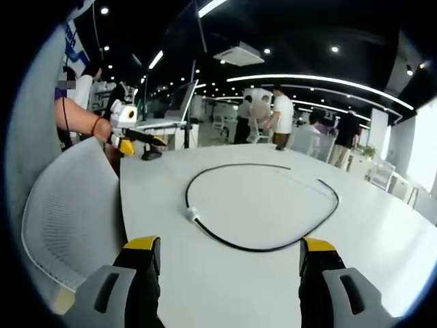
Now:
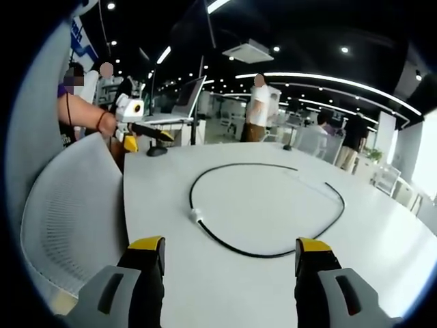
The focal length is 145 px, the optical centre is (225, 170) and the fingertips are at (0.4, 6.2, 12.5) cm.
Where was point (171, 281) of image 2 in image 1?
[167, 280]
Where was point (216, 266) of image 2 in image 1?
[214, 262]
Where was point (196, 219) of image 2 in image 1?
[192, 218]
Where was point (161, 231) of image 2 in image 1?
[157, 231]
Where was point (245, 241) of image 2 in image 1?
[242, 237]
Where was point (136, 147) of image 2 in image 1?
[132, 150]
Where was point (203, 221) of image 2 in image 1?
[200, 219]
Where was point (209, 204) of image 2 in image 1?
[205, 203]
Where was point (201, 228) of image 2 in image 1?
[198, 226]
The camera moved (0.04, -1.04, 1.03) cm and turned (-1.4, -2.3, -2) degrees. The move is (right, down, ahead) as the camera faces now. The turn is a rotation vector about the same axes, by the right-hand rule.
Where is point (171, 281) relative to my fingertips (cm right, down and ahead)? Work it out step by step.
Match in image 1: (167, 280)
Lens distortion: too large to triangulate
Depth ≈ 14.7 cm
Right of the camera ≈ -7.4 cm
Down from the camera ≈ 15.6 cm
Offset = (right, down, depth) − fingertips = (-7.4, 15.6, 14.7) − (0.4, 6.2, 12.5) = (-7.8, 9.4, 2.2) cm
Is that point where the fingertips would close? no
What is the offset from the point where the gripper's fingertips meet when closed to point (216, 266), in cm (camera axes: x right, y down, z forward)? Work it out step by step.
Match in image 1: (214, 262)
Lens distortion: too large to triangulate
Depth ≈ 18.5 cm
Right of the camera ≈ -1.4 cm
Down from the camera ≈ 14.7 cm
Offset = (right, down, depth) − fingertips = (-1.4, 14.7, 18.5) − (0.4, 6.2, 12.5) = (-1.8, 8.5, 6.0) cm
Is that point where the fingertips would close? no
